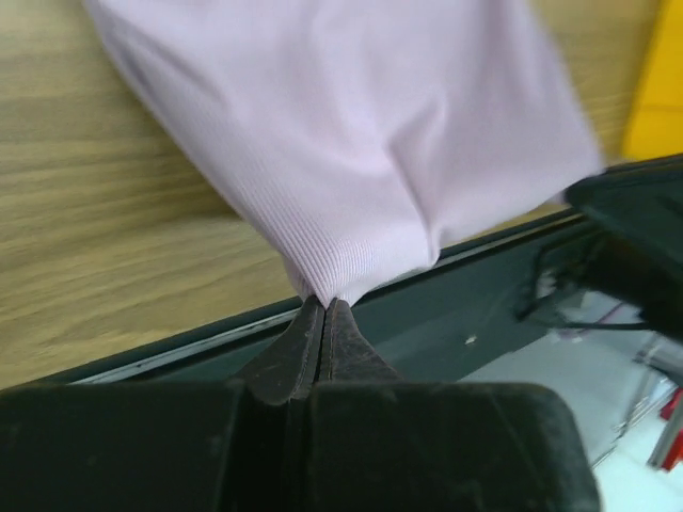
From this vantage point, how far off is the point at [212, 309] in millimeters? Roughly is fine. Write numbers in words.

Two hundred twenty millimetres

Find the distance between the point at [269, 284] and the camera. Report lengths in millimeters. Roughly is fine. Write numbers in words.

Two hundred thirty-three millimetres

Answer this for the image: the point at [431, 114] closer to the camera than the point at [295, 208]? Answer yes or no.

No

